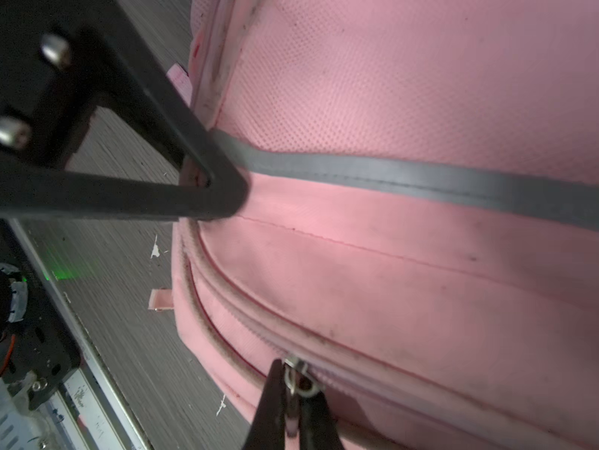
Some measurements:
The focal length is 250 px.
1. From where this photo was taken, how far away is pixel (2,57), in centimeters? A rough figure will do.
~5 cm
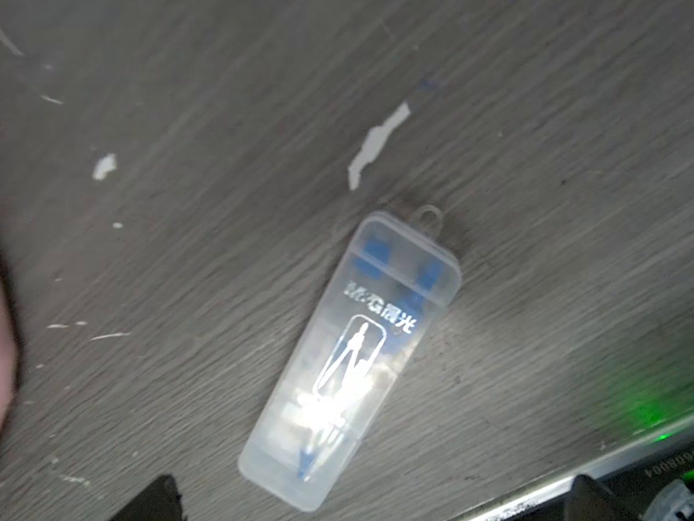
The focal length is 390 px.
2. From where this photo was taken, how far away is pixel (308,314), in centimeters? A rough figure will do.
~17 cm
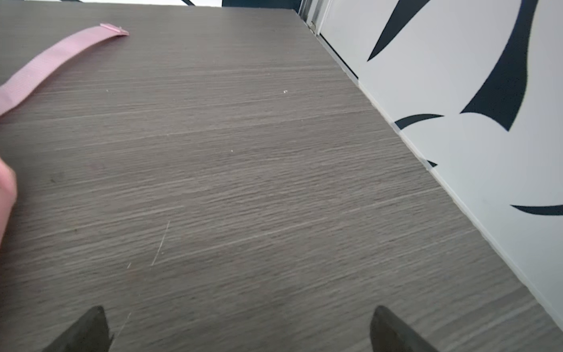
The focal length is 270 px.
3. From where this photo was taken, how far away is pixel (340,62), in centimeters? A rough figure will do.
~46 cm
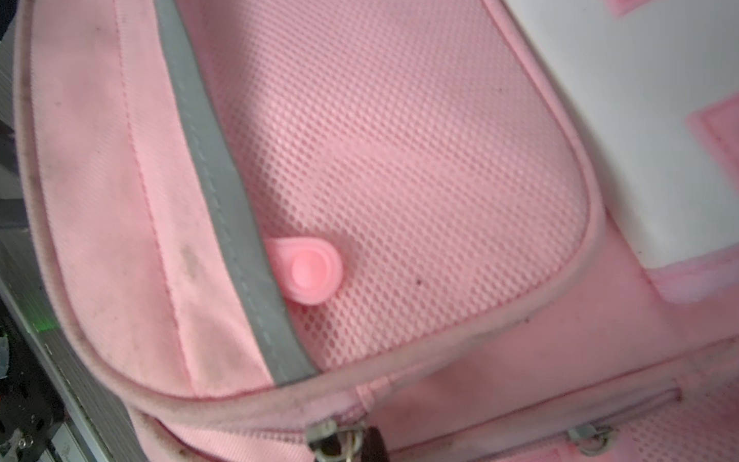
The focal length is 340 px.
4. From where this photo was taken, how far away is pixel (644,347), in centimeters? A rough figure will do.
~9 cm
